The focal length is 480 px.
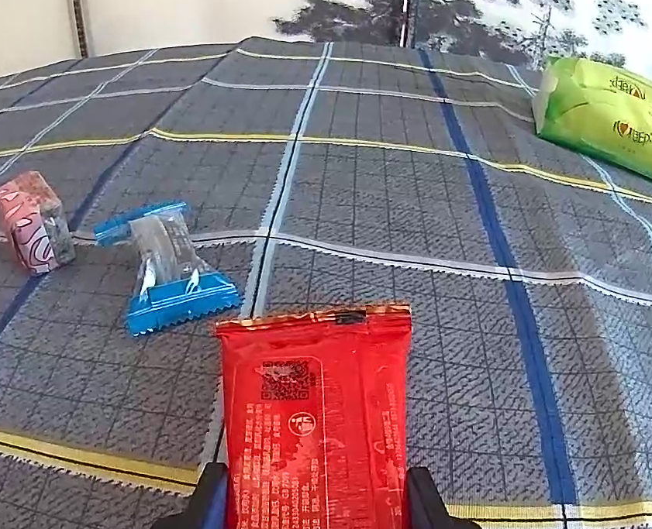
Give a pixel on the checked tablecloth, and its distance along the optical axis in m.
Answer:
[623, 373], 0.155 m

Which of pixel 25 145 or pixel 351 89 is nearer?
pixel 25 145

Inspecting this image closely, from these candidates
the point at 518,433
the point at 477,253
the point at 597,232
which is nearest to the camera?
the point at 518,433

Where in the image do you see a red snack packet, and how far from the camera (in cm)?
(317, 489), 10.3 cm

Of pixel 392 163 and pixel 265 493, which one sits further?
pixel 392 163

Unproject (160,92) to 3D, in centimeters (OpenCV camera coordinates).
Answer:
(-13.9, -15.4, 37.7)

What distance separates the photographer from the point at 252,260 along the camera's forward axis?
0.638 feet

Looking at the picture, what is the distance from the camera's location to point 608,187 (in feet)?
0.908

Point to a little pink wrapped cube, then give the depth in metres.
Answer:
(33, 224), 0.173 metres

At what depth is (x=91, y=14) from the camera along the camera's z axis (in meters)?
0.622

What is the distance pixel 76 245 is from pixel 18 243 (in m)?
0.032

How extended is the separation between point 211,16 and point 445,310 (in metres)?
0.637

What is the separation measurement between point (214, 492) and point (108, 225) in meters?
0.126

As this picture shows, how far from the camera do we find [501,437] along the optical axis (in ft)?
0.440

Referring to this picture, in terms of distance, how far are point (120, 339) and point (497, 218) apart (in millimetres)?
182

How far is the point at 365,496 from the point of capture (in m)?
0.102

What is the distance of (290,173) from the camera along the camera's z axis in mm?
254

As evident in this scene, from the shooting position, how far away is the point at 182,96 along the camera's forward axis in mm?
355

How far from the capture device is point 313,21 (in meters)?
0.628

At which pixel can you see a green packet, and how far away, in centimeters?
(619,121), 28.7 centimeters

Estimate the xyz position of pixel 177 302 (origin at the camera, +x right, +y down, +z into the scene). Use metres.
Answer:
(-0.053, 0.012, 0.164)
